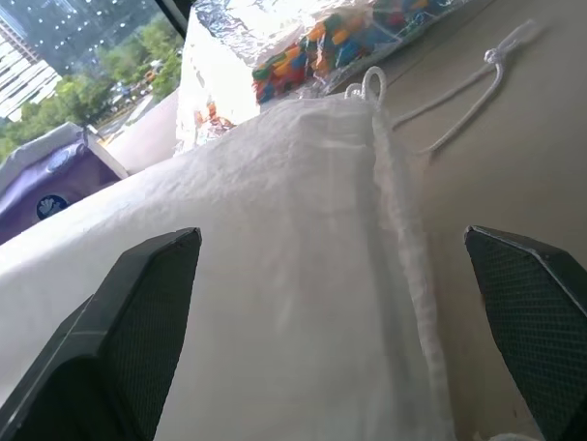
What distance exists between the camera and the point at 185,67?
0.304 m

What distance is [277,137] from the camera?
145 millimetres

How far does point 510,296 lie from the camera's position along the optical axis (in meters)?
0.080

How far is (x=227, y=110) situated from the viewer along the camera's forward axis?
0.902ft

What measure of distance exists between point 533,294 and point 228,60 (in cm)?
27.0

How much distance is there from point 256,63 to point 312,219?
0.617ft

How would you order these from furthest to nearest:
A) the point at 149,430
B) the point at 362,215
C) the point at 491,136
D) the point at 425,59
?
the point at 425,59, the point at 491,136, the point at 362,215, the point at 149,430

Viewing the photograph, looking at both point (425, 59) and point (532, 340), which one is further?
point (425, 59)

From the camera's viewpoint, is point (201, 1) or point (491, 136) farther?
point (201, 1)

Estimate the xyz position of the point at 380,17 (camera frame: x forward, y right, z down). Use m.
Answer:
(0.237, 0.055, -0.128)

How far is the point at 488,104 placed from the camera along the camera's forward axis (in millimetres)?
195

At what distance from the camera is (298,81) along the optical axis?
26.5cm

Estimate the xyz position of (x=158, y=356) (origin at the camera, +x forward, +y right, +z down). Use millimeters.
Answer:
(72, -25, 25)

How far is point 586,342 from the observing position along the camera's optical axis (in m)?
0.060

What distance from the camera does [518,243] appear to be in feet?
0.259

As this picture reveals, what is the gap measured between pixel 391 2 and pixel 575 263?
8.96 inches

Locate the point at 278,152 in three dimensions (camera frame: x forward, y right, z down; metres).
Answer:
(0.140, -0.006, -0.025)

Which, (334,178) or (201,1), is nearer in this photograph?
(334,178)

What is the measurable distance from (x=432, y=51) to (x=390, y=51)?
0.098 feet

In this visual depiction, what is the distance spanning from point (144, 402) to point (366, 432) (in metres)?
0.055

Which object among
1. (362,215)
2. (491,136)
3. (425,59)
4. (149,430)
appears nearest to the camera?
(149,430)

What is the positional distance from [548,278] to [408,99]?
193mm

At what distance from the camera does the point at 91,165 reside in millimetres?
271
